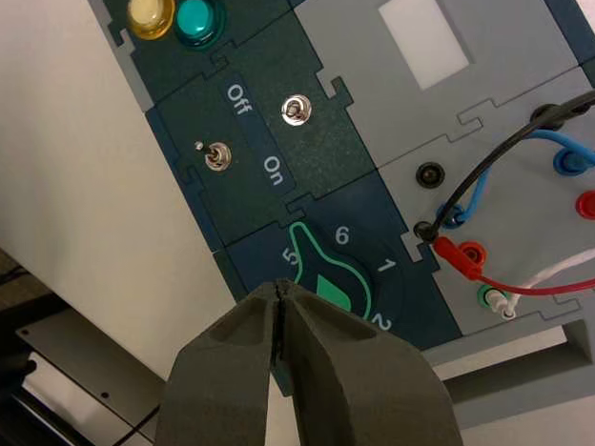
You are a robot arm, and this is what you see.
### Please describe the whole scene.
A dark gripper reaches over a task board made of interlocking dark green, navy and grey panels. The board has toggle switches, a numbered dial, yellow and teal round buttons, and colored sockets with black, blue, red and white cables. It rests on a pale surface.

### Where along the depth axis is the spot at pixel (30, 133), counting from the camera? Answer in a sentence.
The depth is 0.374 m.

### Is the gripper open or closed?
The gripper is closed, with its two fingers together.

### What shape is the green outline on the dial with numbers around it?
It is shaped like a teardrop, rounded at one end and narrowing to a tip at the other.

### depth of the spot at pixel (479, 56)
Tell me briefly.
Estimated at 0.207 m.

